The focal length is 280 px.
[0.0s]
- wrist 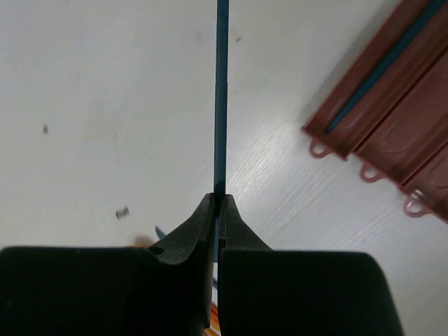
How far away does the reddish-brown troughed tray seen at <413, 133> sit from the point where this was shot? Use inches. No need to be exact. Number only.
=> 9
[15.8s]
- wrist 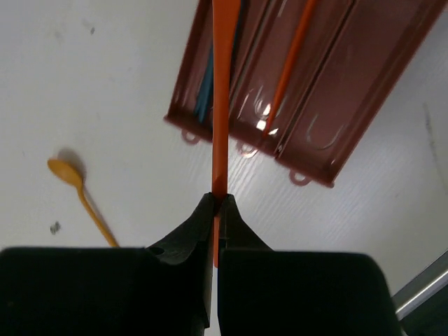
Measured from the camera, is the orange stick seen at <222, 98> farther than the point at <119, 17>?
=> No
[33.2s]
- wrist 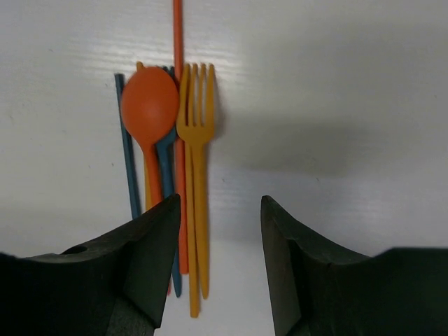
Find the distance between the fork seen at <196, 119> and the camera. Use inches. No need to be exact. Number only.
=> 6
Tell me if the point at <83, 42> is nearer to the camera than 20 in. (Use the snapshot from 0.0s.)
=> Yes
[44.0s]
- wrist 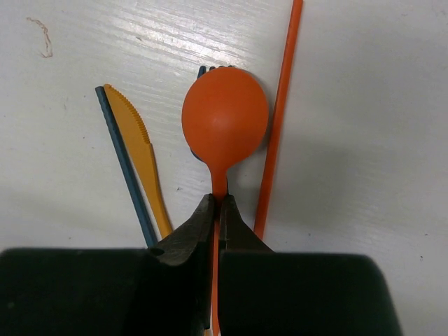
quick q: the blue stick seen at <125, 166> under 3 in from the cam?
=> No
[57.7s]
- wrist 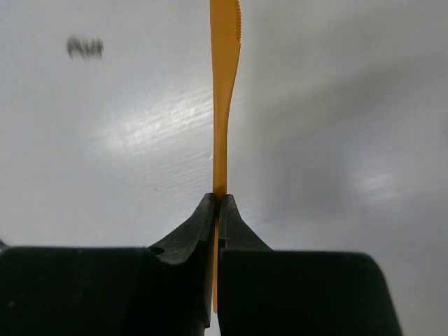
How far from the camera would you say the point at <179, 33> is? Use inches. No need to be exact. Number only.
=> 8
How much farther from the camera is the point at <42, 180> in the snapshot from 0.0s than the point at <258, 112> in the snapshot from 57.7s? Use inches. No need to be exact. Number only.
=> 9
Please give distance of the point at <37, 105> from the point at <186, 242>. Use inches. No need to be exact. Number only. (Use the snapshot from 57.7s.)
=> 9
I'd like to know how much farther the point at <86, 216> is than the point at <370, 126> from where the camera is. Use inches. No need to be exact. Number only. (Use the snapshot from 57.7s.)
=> 2
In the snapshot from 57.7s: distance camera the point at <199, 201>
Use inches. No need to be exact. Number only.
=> 9
